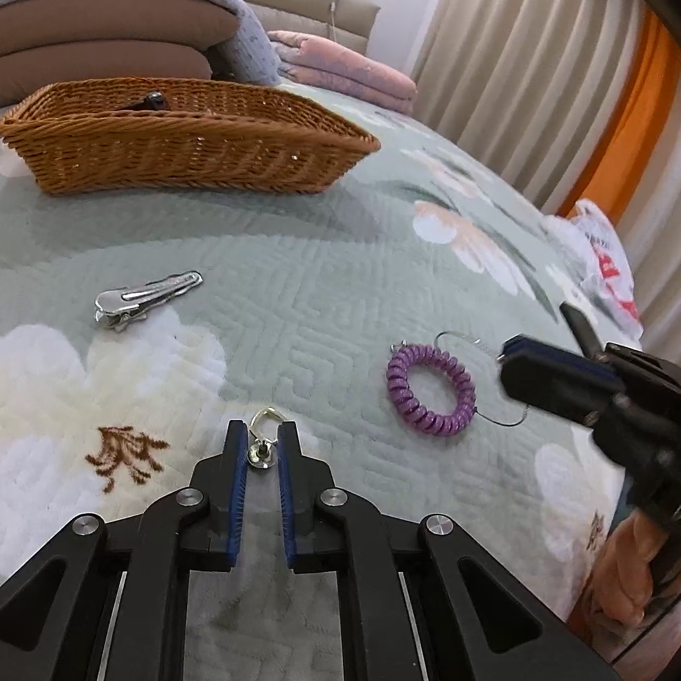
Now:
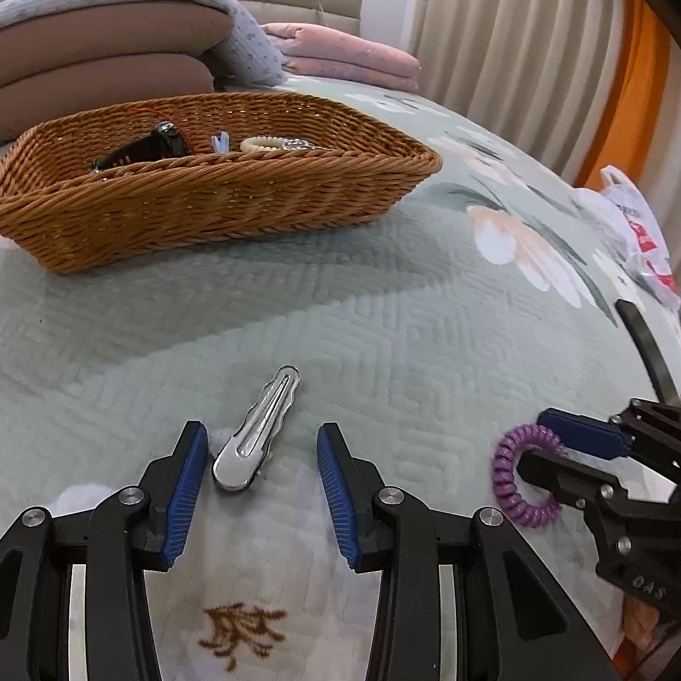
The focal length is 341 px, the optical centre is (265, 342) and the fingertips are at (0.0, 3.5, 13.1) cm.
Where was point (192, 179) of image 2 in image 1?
[166, 125]
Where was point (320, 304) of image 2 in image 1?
[249, 234]
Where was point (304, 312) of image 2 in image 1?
[234, 237]
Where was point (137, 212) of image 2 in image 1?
[122, 149]
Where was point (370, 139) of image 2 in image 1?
[327, 129]
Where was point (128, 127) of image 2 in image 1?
[127, 98]
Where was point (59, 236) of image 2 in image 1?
[59, 158]
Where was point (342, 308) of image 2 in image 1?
[268, 240]
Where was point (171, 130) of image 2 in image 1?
[159, 97]
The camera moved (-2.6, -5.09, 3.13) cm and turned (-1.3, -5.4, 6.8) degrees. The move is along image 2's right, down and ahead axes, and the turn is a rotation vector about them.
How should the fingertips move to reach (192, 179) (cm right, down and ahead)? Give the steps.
Same point in image 1: (166, 125)
Lens distortion: too large to triangulate
Depth by eye ≈ 12.8 cm
Right of the camera ≈ -3.0 cm
Down from the camera ≈ -6.8 cm
From the fingertips = (right, down, depth) - fingertips = (-3.0, -6.8, 12.8) - (0.0, 3.5, 13.1) = (-3.0, -10.3, -0.3) cm
Between the fingers? no
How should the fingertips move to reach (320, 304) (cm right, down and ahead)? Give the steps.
Same point in image 1: (249, 234)
Lens distortion: small
With the camera's turn undone = (249, 234) rotated by (1.3, 5.4, -6.8) degrees = (268, 226)
Parallax in y = 226 - 304 = -78 px
Pixels from centre = 226 - 342 = -116 px
Depth = (focal length * move down - pixels from centre * move ahead) / parallax = (341 * (-5.09) - (-116) * 3.13) / (-78) = (-1735.69 - (-363.08)) / (-78) = -1372.61 / (-78) = 17.6 cm
Right of the camera = (x - centre x) * depth / focal length = (320 - 265) * 17.6 / 341 = 2.8 cm
Down from the camera = (y - centre y) * depth / focal length = (304 - 342) * 17.6 / 341 = -2.0 cm
From the fingertips = (right, down, depth) - fingertips = (2.8, -2.0, 17.6) - (0.0, 3.5, 13.1) = (2.8, -5.5, 4.5) cm
Between the fingers? no
